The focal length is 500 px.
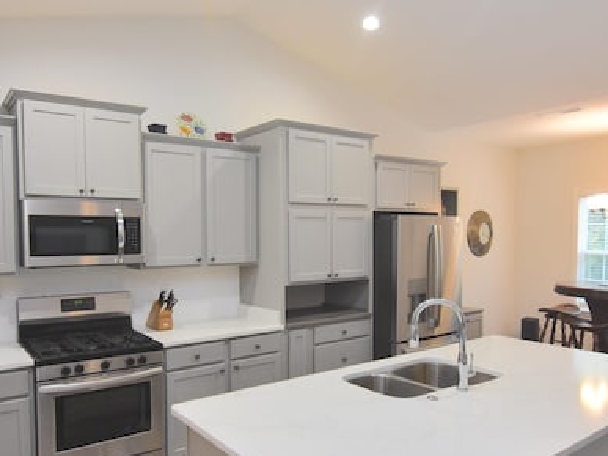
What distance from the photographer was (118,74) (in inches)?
138

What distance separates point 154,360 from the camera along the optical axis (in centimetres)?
292

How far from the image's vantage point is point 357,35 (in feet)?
13.9

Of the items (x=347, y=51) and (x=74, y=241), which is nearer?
(x=74, y=241)

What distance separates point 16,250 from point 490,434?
101 inches

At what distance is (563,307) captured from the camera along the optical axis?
544cm

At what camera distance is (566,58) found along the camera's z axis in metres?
4.06

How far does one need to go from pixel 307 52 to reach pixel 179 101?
1367 millimetres

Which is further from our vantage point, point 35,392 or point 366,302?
point 366,302

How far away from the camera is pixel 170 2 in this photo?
3548mm

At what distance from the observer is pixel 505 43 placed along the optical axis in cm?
401

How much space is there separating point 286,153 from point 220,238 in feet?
2.58

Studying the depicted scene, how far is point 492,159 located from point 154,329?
503 cm

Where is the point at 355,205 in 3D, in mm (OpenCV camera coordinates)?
(408, -178, 4181)

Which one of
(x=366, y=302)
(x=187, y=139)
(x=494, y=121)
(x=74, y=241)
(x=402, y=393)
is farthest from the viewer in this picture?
(x=494, y=121)

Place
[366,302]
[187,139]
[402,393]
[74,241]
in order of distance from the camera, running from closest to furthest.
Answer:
[402,393] → [74,241] → [187,139] → [366,302]

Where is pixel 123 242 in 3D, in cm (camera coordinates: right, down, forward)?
(-114, 10, 302)

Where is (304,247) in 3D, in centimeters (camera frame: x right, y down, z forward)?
(-1, 16, 380)

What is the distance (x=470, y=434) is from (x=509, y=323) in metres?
5.78

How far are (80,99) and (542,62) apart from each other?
3.42 m

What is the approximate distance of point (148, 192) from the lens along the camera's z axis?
10.8 ft

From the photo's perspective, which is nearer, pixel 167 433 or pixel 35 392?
pixel 35 392

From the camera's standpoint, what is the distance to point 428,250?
4.42 meters
